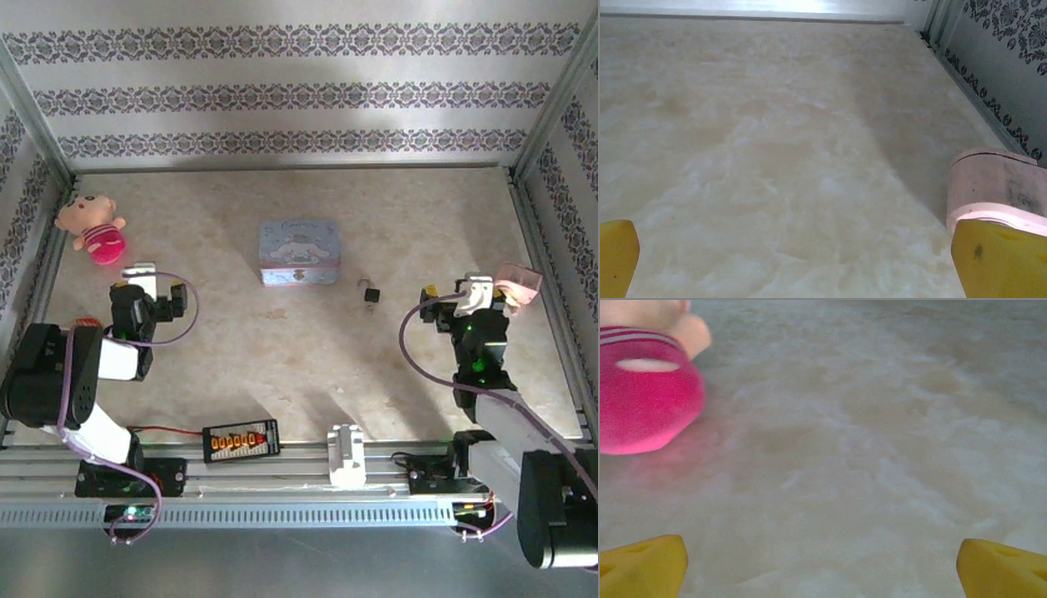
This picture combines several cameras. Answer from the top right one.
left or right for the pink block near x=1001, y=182 right
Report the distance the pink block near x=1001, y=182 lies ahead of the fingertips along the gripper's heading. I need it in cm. 10.0
